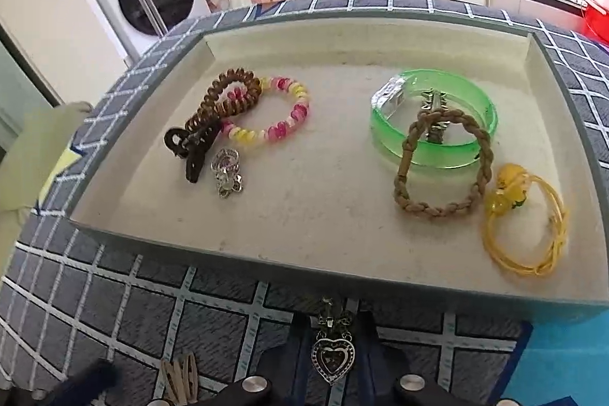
Determine whether the heart pendant near column 331, row 356 is narrower than 0.3 inches. Return a boolean.
False

Work out how far the shallow tray near column 317, row 215 is from the camera's viewpoint. (Unit: inches)
6.2 inches

Guess how far the heart pendant near column 331, row 356 is from the lens. (Unit: inches)
4.9 inches

